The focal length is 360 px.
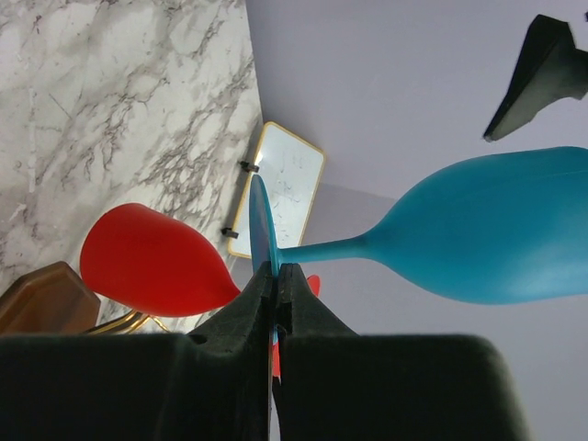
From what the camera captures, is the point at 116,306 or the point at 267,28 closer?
the point at 116,306

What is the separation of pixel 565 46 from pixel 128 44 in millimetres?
392

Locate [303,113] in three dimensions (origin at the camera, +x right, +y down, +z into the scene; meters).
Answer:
(0.018, -0.249, 0.829)

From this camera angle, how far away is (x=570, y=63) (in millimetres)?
228

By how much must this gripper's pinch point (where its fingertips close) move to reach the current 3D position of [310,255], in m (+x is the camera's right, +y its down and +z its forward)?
(0.014, -0.003, 0.016)

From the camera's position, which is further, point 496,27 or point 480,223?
point 496,27

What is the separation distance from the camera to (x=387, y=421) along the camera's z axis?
0.098 ft

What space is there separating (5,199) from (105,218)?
0.099 meters

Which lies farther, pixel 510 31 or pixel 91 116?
pixel 510 31

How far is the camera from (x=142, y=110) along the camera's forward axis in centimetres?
43.4

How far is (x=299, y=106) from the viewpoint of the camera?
0.814 metres

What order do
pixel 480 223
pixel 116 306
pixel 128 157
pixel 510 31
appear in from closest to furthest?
pixel 480 223, pixel 128 157, pixel 116 306, pixel 510 31

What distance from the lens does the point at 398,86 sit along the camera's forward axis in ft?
2.265

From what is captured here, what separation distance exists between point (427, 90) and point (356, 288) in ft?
1.505

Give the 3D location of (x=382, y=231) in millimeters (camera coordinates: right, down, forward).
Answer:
(41, 4, 172)

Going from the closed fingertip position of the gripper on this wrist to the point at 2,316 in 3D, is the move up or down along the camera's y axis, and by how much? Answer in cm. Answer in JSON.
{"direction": "down", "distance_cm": 6.5}

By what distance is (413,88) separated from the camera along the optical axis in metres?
0.683

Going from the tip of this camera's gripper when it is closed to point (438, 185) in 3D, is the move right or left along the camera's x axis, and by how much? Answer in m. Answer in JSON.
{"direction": "right", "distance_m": 0.074}

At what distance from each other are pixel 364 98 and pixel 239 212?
35.0 cm

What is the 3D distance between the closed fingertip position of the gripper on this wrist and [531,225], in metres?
0.108

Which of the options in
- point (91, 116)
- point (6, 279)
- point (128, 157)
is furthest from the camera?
point (128, 157)

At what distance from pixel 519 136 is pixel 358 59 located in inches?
13.29

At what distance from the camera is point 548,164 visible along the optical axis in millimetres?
164

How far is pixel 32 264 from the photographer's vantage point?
342 millimetres

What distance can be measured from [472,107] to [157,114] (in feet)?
1.829

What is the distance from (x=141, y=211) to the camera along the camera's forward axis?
0.294 m

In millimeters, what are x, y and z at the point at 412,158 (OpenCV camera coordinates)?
(271, -147, 836)
